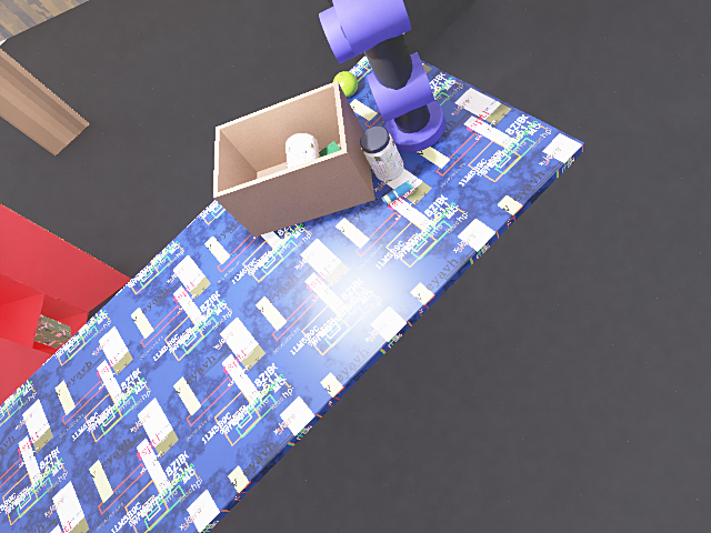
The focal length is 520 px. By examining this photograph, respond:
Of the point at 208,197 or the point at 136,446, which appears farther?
the point at 208,197

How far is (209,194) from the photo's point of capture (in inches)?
104.48

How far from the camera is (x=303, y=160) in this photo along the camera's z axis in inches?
44.16

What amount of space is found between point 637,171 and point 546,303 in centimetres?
61.1

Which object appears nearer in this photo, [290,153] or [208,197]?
[290,153]

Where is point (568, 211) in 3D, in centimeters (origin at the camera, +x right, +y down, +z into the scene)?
(79.3, -20.5, 192.0)

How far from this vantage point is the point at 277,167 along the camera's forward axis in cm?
128.2

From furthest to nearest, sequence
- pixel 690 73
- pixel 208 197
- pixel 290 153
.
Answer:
1. pixel 208 197
2. pixel 690 73
3. pixel 290 153

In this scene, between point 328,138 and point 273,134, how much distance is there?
128 mm

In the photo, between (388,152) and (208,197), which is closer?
(388,152)

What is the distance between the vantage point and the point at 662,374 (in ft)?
5.188

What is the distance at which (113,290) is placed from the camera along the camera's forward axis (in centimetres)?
257.4

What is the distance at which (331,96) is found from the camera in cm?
111.1

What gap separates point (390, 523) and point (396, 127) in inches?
49.54

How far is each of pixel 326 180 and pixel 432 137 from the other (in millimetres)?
258

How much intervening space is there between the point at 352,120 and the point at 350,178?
15.5cm

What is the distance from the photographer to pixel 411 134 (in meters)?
1.131

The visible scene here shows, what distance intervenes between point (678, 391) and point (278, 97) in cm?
227.2

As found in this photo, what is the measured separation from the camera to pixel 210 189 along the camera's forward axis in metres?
2.669

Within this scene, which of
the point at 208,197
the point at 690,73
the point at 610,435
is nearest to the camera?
the point at 610,435

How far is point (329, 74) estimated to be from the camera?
2.726 meters

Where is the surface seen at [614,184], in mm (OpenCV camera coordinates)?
(956, -301, 1900)

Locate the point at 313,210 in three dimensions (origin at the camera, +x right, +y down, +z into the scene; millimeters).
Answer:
(-93, -125, 1144)
